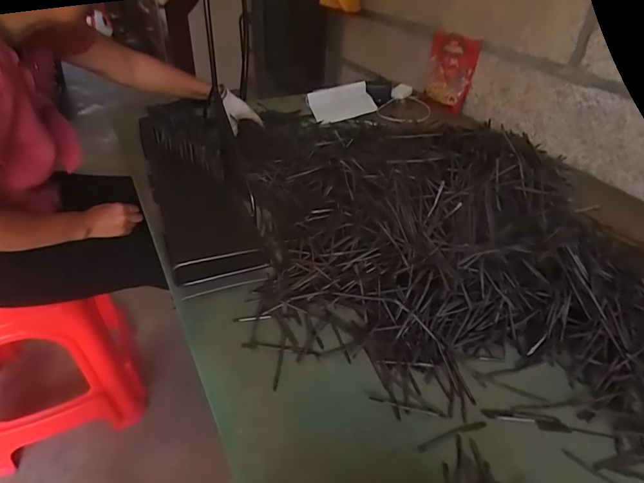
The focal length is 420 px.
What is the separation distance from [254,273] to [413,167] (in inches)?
12.38

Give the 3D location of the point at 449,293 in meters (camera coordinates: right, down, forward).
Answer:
(0.188, 0.077, 0.612)

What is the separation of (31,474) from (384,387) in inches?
38.93

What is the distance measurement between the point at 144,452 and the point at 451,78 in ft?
4.41

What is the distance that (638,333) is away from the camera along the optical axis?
59.7cm

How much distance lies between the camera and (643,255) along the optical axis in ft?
2.40

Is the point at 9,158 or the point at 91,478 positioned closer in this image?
the point at 9,158

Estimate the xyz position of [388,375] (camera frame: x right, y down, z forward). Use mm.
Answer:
(91, 184, 569)

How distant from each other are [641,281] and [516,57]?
0.69 m

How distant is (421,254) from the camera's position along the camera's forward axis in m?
0.61

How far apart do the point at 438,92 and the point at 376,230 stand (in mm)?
824

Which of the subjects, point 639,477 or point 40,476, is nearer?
point 639,477

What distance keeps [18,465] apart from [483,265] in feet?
3.91

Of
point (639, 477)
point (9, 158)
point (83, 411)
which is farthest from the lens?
point (83, 411)

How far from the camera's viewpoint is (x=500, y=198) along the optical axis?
2.083ft

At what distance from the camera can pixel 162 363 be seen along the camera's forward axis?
1418mm

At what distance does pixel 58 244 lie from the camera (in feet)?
2.66

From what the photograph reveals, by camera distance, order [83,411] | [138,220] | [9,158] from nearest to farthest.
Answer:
[9,158] → [138,220] → [83,411]

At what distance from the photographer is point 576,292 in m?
0.60

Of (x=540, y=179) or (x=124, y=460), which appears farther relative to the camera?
(x=124, y=460)

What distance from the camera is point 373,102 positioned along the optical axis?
4.356ft

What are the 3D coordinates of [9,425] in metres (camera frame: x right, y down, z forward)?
(-0.720, 0.424, 0.957)

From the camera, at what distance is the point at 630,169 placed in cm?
96.8
